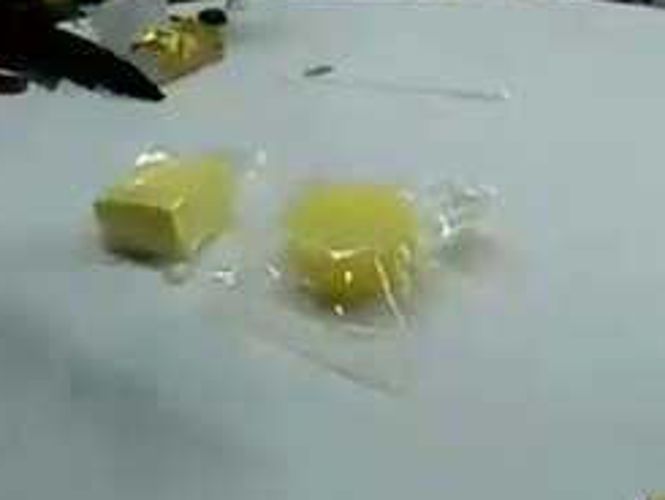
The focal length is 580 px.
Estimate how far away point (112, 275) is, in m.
0.400
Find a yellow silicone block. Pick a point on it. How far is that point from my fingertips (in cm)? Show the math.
Where the fingertips would meet: pixel (340, 497), depth: about 12.8 cm
Yellow silicone block: pixel (351, 232), depth: about 31.8 cm
Forward = object depth - fingertip depth = 31.8 - 12.8 = 19.0 cm
Right of the fingertips: about 2.1 cm
Down from the fingertips: about -7.2 cm
Total distance = sqrt(forward^2 + right^2 + down^2) = sqrt(19.0^2 + 2.1^2 + (-7.2)^2) = 20.4 cm
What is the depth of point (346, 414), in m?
0.263
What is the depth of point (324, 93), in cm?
63.7
